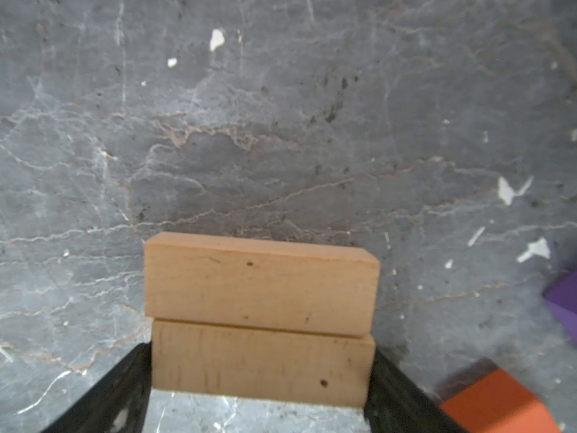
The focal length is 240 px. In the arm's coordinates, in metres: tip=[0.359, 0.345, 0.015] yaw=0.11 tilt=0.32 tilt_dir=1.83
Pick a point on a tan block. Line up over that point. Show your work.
Tan block: pixel (284, 366)
Spot straight below the gripper: (253, 355)
Error right in the picture ≈ 0.011 m
Error up in the picture ≈ 0.006 m, ignoring height (the point only appears below the landing spot because of the viewpoint)
Picture right, in the arm's axes = (cos(yaw), sin(yaw)) = (cos(0.11), sin(0.11)) = (0.994, 0.110)
Picture up, in the arm's axes = (-sin(yaw), cos(yaw)) = (-0.110, 0.994)
Move = error right * picture right + error up * picture up = 0.011 * (0.994, 0.110) + 0.006 * (-0.110, 0.994) = (0.010, 0.007) m
Goal = tip + move = (0.359, 0.345) + (0.010, 0.007) = (0.369, 0.352) m
Distance to move = sqrt(0.010^2 + 0.007^2) = 0.012 m
Lined up before moving (within 0.02 m)? 0.012 < 0.02, so yes
